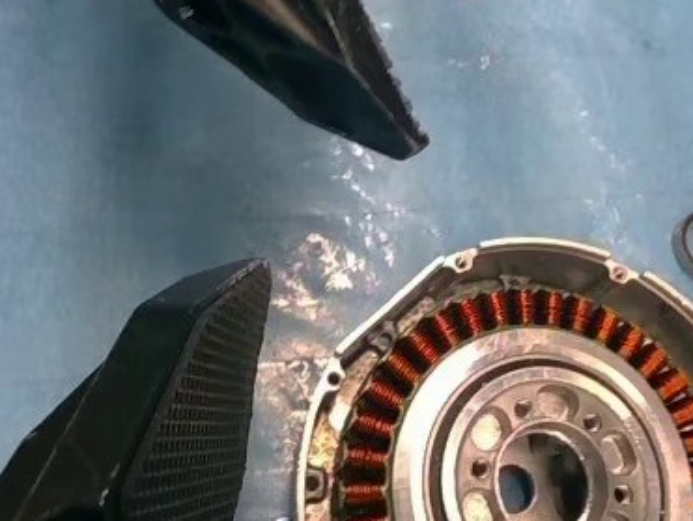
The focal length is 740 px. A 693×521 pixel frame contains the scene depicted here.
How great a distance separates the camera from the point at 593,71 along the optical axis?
0.725 feet

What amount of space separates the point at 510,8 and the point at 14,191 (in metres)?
0.151

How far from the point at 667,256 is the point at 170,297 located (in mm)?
163

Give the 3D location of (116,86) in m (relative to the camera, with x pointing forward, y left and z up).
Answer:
(0.196, 0.060, 0.046)

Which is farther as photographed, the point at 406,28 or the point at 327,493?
the point at 406,28

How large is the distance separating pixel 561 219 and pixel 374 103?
114 mm

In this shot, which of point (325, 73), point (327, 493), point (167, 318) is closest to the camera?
point (167, 318)

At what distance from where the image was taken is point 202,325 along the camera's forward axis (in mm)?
80

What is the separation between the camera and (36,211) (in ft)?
0.601

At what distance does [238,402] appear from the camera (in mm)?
92

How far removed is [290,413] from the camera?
0.178 metres

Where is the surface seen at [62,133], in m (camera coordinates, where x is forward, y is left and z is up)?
(0.190, 0.071, 0.032)

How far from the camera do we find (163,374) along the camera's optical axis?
0.237ft

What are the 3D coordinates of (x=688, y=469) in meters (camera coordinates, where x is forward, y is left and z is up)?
(0.152, -0.071, -0.044)

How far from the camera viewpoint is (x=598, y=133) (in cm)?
21.4

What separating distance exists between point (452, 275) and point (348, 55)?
0.069 metres

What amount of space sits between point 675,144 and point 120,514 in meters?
0.204

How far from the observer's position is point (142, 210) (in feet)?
0.609

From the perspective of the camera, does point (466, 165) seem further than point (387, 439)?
Yes

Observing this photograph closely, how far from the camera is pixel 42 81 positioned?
0.195 metres

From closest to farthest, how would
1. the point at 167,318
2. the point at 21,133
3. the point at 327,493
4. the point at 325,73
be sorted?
the point at 167,318 < the point at 325,73 < the point at 327,493 < the point at 21,133

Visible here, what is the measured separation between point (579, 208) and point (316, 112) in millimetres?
117

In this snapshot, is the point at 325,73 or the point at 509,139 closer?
the point at 325,73
